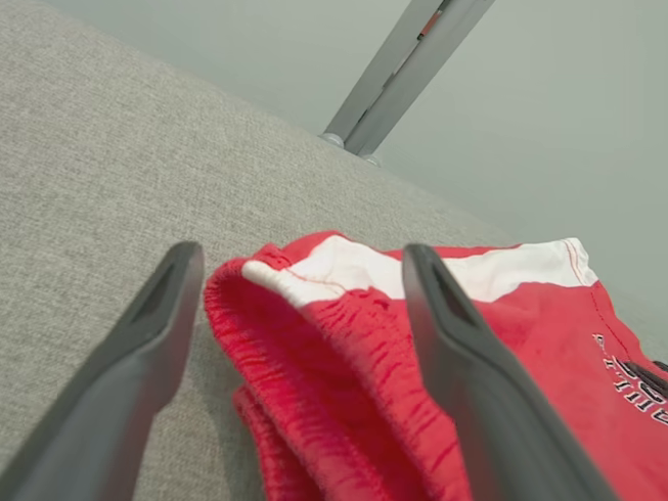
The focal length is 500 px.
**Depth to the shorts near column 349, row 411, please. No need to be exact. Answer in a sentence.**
I'd say 14cm.

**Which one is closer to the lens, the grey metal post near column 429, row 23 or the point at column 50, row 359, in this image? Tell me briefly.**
the point at column 50, row 359

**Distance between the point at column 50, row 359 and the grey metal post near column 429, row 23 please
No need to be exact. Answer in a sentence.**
It's about 55cm.

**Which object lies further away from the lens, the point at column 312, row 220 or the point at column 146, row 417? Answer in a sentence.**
The farther one is the point at column 312, row 220.

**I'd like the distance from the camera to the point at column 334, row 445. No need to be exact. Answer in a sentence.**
The camera is 13cm from the point at column 334, row 445.

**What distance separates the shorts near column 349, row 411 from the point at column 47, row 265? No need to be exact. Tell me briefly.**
About 10cm, straight-line.

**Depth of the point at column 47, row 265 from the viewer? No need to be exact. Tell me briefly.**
Depth: 14cm.

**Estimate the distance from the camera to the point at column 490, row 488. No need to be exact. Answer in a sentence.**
I'd estimate 7cm.

